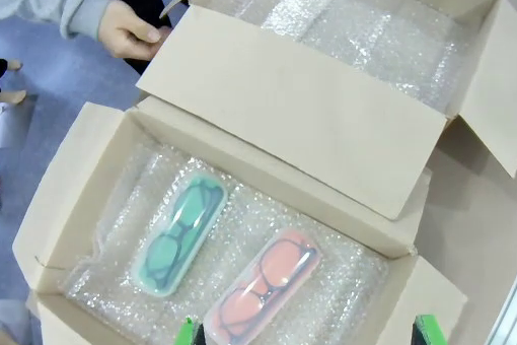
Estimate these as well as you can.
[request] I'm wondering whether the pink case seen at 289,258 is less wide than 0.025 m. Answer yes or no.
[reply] no
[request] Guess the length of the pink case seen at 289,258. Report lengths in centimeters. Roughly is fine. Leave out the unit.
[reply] 17
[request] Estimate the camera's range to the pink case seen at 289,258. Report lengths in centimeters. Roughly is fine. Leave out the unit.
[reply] 45
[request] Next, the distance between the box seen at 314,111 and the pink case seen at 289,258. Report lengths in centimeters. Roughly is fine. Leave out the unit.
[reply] 18
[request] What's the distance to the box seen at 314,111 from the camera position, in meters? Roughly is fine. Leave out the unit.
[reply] 0.39
